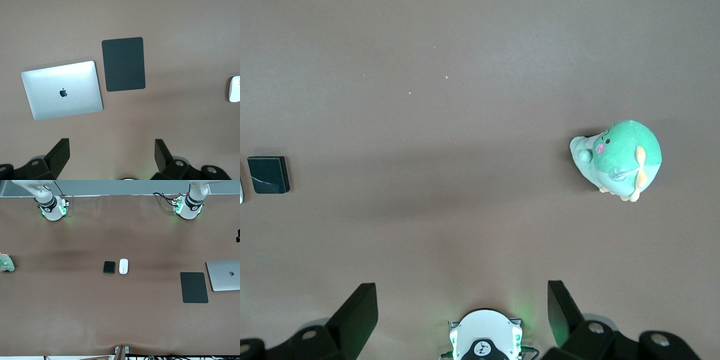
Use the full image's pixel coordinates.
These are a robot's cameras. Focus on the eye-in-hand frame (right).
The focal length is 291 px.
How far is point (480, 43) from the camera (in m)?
0.566
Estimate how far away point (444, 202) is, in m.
0.662
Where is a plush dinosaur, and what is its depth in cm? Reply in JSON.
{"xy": [617, 160], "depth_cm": 45.3}
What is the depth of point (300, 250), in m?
0.706
